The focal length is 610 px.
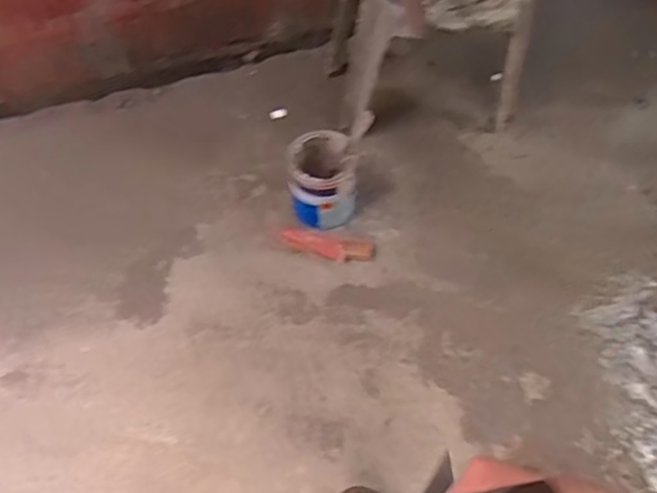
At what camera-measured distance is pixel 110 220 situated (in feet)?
5.141

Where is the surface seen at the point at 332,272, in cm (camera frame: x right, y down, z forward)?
(0.9, 6.5, 149.8)

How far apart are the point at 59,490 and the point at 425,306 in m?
0.890

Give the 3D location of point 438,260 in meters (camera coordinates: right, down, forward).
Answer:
(0.278, 0.035, 1.543)

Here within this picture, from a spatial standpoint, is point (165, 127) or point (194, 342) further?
point (165, 127)

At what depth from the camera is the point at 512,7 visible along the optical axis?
50.36 inches

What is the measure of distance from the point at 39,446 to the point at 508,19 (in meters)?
1.347

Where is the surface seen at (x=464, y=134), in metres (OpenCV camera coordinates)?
(0.367, -0.301, 1.644)

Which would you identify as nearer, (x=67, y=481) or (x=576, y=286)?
(x=67, y=481)

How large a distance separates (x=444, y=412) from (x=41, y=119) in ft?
4.158

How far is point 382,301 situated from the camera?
57.42 inches

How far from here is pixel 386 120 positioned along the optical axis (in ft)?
5.109

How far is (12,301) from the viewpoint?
1450 mm

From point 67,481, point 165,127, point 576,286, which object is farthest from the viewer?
point 165,127

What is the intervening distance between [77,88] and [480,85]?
1.201 m

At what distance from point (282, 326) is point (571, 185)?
81.6cm

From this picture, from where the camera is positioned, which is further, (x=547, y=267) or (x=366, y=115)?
(x=547, y=267)

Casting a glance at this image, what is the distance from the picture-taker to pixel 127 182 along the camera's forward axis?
5.235ft

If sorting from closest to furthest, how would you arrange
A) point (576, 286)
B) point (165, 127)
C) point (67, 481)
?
point (67, 481), point (576, 286), point (165, 127)

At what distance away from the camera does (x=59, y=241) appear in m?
1.531

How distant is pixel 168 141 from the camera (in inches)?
64.03

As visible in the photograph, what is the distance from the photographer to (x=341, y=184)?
55.25 inches

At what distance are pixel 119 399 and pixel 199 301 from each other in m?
0.279
